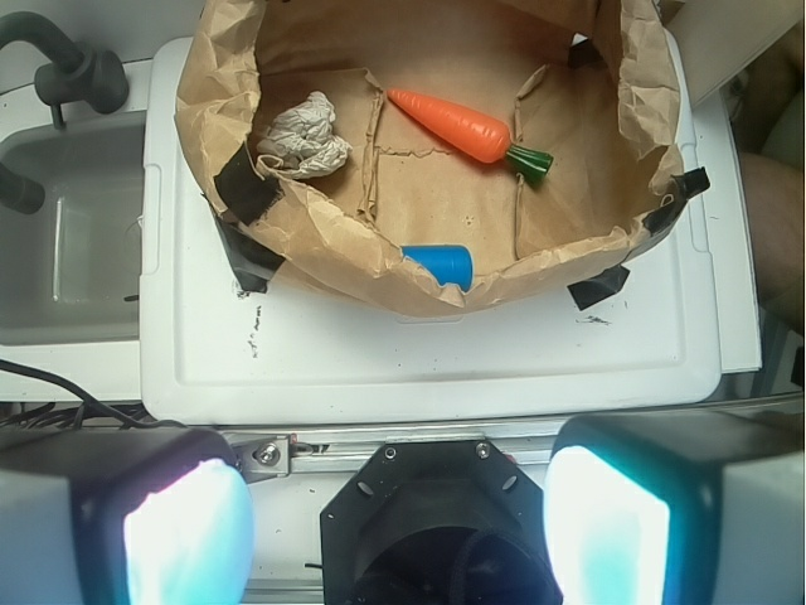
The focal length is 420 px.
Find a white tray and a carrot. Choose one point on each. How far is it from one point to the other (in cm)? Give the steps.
White tray: pixel (442, 358), depth ≈ 28.2 cm
Carrot: pixel (459, 125), depth ≈ 27.9 cm
Gap across the image ≈ 15.8 cm
Depth gap = 28.2 - 27.9 = 0.3 cm
Total distance = sqrt(gap across the image^2 + depth gap^2) = sqrt(15.8^2 + 0.3^2) = 15.8 cm
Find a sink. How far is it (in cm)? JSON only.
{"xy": [76, 252], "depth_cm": 33.0}
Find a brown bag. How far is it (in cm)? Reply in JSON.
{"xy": [378, 271], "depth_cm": 16.8}
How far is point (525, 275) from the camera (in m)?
0.161
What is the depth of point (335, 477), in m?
0.277
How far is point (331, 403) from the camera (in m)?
0.281
